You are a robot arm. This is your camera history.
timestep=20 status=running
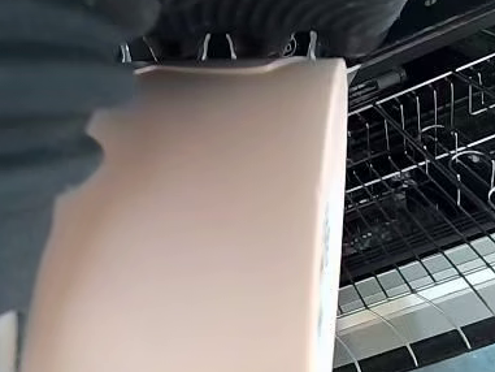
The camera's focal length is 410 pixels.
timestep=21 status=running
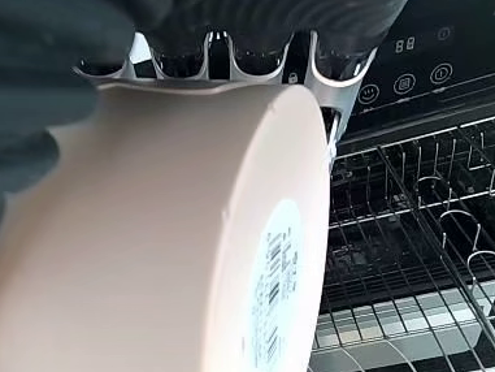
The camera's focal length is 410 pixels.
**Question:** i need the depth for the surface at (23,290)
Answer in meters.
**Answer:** Estimated at 0.069 m.

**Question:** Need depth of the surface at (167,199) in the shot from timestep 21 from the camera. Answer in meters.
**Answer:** Around 0.070 m.

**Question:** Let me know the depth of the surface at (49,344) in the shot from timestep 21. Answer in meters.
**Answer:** Looks like 0.067 m.

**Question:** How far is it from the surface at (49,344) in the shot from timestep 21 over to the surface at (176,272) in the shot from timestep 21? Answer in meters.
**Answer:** They're about 0.026 m apart.

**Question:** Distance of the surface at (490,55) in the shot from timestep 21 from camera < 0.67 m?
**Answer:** Yes.

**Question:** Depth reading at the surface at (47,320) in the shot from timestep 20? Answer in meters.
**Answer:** Its depth is about 0.071 m.

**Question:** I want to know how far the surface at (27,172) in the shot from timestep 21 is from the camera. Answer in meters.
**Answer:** Roughly 0.058 m from the viewpoint.

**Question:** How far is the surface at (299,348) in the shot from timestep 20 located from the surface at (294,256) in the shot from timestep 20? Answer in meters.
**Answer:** Around 0.015 m.

